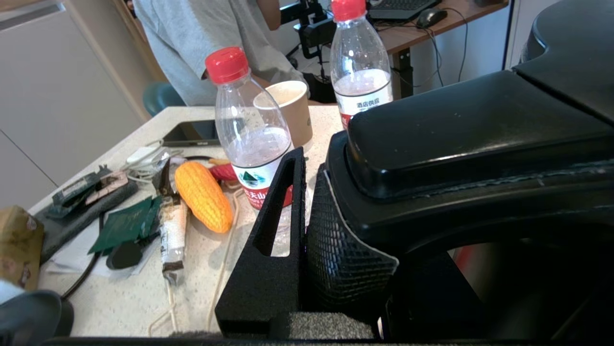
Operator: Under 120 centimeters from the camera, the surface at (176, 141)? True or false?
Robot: true
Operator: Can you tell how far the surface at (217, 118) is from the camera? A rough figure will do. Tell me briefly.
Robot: Roughly 27 centimeters from the viewpoint.
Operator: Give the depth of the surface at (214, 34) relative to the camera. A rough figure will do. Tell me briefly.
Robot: Close to 67 centimeters.
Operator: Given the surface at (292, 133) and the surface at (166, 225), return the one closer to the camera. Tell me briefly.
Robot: The surface at (166, 225) is closest.
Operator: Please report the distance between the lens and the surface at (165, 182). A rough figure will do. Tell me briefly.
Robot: That's 46 centimeters.
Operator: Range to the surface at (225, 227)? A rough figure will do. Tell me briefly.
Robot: Depth: 38 centimeters.
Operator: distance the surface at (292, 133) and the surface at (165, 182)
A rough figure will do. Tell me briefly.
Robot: Estimated: 20 centimeters.
